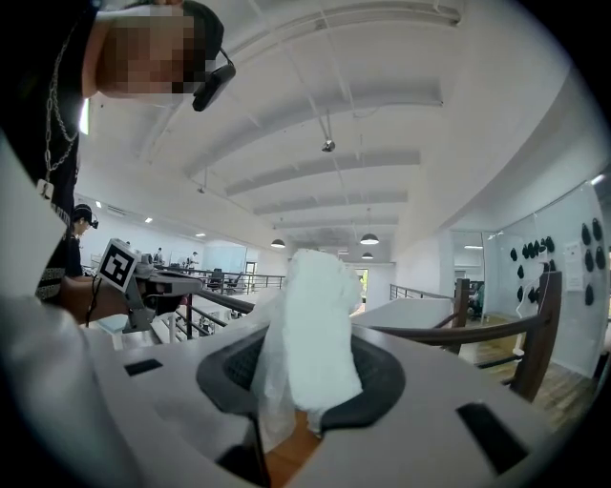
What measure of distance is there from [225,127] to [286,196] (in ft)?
9.059

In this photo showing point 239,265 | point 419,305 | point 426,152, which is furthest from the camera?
point 239,265

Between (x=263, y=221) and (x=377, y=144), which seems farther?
(x=263, y=221)

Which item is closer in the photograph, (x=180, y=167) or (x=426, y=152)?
(x=426, y=152)

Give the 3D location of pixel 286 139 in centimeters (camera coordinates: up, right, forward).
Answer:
(202.4, -37.8, 234.4)

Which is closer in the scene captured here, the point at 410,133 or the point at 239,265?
the point at 410,133

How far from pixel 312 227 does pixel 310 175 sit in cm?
280.7

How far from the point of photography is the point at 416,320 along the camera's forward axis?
4.896 ft

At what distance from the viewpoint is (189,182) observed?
333.0cm

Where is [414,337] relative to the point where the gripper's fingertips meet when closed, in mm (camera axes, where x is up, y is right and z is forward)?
(-361, 494, 387)

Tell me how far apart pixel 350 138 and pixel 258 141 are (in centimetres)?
166.6

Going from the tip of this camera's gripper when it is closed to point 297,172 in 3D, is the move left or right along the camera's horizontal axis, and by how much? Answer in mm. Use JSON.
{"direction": "left", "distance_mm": 226}

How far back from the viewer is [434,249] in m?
2.393

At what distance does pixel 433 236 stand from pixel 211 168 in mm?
5453

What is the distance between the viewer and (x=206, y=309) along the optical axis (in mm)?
3623

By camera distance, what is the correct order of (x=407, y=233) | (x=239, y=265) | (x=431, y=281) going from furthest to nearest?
(x=239, y=265) > (x=407, y=233) > (x=431, y=281)

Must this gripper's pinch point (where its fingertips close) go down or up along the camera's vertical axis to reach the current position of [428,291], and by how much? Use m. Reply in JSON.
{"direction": "down", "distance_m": 0.968}

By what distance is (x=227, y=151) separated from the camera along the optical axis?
7.771ft

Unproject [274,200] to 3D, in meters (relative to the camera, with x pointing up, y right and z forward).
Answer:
(1.605, -1.134, 4.840)

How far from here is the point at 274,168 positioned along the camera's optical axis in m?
3.239

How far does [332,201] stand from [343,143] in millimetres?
2125

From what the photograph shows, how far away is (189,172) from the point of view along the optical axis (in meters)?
2.988

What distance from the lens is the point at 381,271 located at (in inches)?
250.18

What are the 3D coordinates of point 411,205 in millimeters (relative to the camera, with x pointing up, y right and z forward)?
(1094, 2793, 3260)

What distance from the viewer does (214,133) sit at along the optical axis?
6.616 ft

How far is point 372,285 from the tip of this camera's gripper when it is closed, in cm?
734.6

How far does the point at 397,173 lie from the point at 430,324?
3144mm
